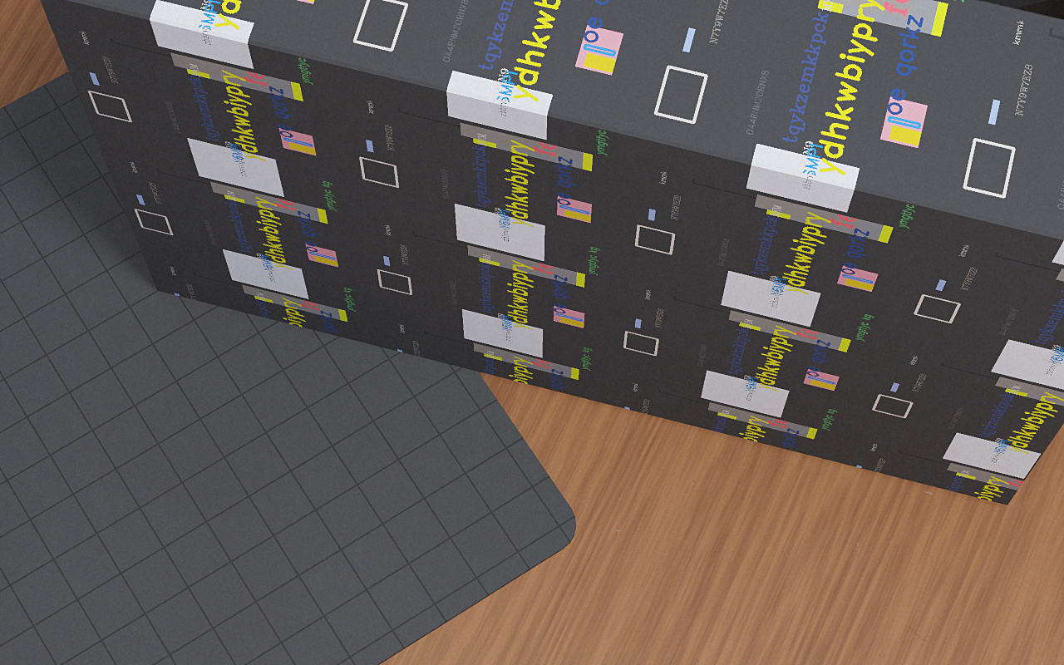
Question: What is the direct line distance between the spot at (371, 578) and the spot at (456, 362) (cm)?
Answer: About 7.7 centimetres apart.

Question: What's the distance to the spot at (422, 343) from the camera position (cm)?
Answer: 72.3 centimetres, roughly.

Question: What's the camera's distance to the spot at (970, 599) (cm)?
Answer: About 70.9 centimetres.

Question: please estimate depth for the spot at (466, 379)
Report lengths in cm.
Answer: Looks like 73.4 centimetres.

